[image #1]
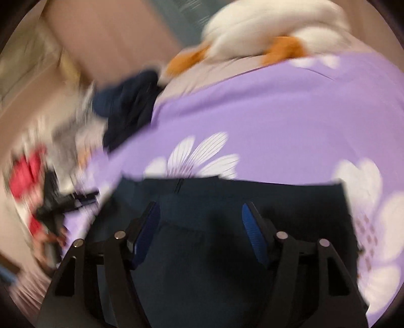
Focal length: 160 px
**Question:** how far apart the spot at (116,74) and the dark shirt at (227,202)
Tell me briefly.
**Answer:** Looks like 145 centimeters.

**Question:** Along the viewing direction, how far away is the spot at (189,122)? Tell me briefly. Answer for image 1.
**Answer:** Roughly 39 centimeters.

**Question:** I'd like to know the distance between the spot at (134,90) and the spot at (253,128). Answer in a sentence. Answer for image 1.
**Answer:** I get 40 centimeters.

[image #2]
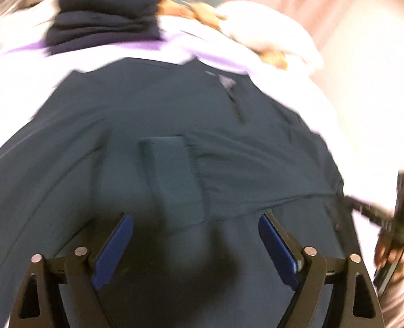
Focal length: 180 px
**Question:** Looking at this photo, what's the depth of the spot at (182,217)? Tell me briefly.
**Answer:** About 16 centimeters.

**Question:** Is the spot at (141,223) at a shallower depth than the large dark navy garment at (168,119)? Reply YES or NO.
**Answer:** YES

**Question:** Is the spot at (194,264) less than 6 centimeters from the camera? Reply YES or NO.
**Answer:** NO

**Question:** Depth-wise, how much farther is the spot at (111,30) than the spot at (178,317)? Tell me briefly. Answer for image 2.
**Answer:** Estimated 17 centimeters.

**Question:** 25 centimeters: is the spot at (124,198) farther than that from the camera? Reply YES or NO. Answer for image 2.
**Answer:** NO

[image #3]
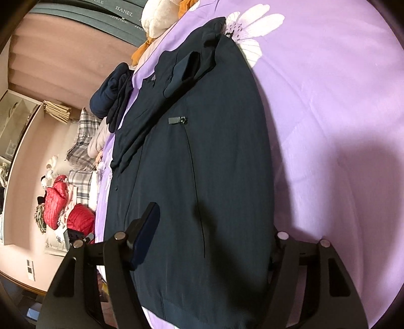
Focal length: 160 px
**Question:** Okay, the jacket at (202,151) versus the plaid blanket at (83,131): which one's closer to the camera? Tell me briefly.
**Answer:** The jacket, by the look of it.

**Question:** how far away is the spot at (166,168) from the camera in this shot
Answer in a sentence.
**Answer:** The depth is 19 centimeters.

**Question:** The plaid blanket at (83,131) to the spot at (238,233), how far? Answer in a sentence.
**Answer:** They're about 155 centimeters apart.

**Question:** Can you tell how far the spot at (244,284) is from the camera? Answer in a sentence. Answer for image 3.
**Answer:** The spot at (244,284) sits about 7 centimeters away.

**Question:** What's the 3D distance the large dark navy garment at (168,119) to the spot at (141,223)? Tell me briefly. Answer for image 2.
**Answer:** Just about 13 centimeters.

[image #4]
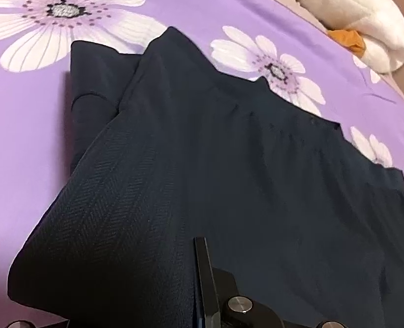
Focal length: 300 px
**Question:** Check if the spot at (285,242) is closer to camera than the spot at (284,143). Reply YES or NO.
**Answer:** YES

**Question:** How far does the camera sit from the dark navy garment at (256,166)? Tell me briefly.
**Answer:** Estimated at 26 centimeters.

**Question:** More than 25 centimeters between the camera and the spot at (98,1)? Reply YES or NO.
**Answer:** YES

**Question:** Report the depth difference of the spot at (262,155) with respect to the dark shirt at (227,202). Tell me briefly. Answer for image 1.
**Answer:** by 4 centimeters

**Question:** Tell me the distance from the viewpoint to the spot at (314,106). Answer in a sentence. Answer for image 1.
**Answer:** The camera is 23 centimeters from the spot at (314,106).

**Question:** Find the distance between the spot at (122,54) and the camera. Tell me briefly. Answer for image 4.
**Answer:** Approximately 25 centimeters.

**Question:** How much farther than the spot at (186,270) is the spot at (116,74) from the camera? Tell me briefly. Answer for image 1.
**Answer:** Around 89 centimeters, I think.

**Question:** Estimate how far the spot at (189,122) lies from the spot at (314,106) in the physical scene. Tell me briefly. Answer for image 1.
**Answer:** Approximately 30 centimeters.

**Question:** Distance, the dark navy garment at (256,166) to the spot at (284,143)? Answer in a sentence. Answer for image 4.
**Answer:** That's roughly 6 centimeters.

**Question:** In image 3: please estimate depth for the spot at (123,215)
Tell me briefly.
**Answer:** Somewhere near 26 centimeters.

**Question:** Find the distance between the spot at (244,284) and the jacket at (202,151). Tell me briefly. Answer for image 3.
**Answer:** approx 12 centimeters

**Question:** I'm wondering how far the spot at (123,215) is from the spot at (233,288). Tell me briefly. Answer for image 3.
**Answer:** Estimated: 26 centimeters.

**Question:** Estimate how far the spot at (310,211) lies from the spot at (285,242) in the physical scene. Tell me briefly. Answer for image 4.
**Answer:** Around 6 centimeters.

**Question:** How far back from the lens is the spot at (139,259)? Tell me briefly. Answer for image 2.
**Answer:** Looks like 12 centimeters.

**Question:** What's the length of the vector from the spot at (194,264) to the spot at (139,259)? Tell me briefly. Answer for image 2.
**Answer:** Straight line: 5 centimeters.

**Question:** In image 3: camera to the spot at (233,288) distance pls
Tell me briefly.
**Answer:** Roughly 8 centimeters from the viewpoint.

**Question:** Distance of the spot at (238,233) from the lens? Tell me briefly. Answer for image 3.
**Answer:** 9 centimeters from the camera.

